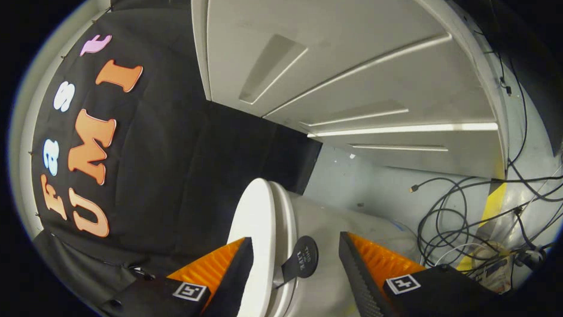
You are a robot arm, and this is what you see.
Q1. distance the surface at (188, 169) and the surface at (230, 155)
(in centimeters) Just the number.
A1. 24.4

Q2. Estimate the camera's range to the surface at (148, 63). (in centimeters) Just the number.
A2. 72.8

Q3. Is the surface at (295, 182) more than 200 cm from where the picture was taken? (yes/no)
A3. No

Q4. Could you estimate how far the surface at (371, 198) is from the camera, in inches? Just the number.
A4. 24.0

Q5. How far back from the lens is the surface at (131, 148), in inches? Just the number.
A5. 31.9

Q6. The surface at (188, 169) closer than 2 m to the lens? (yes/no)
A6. Yes

